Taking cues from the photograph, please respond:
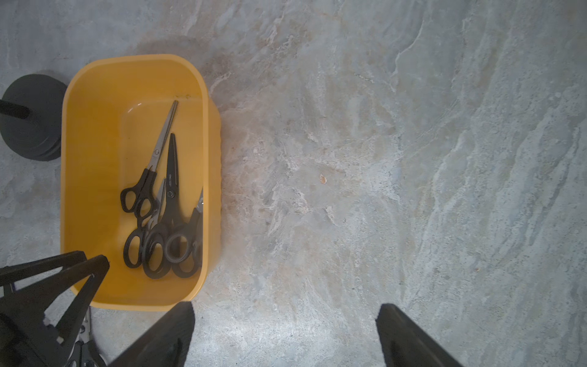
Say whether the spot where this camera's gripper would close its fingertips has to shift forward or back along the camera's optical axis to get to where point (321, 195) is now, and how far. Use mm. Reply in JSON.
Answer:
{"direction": "forward", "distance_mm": 166}

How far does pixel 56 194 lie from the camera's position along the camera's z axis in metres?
0.30

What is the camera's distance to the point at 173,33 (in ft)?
0.94

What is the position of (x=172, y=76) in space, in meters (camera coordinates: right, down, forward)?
(-0.131, -0.128, 0.240)

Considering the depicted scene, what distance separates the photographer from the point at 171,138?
0.28 m

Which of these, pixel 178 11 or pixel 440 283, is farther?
pixel 178 11

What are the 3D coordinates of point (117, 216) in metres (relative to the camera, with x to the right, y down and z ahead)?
(-0.230, 0.029, 0.284)

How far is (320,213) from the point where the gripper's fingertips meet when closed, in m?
0.17

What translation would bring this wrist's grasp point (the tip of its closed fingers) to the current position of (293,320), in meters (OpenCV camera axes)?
(0.011, 0.099, 0.167)

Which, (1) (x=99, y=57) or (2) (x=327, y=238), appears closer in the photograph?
(2) (x=327, y=238)

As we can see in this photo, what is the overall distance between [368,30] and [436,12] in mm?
81

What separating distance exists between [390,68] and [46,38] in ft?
1.63

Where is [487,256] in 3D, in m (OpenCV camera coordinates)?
(0.239, 0.067, 0.241)

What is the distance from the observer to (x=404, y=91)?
25.3cm

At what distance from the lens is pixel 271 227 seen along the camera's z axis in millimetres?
268

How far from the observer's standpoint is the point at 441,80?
0.818 feet

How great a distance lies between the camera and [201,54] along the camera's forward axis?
28.2 centimetres

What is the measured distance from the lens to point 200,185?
0.904 ft

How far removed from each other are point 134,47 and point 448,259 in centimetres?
49.1

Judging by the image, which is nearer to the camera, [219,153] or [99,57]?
[219,153]

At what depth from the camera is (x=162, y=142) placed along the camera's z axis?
10.95 inches

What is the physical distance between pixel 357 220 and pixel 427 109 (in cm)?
15.2

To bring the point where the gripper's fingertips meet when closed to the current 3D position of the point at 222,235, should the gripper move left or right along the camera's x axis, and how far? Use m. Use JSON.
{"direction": "left", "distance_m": 0.083}

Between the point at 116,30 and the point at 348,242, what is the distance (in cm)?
42.7

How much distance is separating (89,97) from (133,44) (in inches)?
4.24
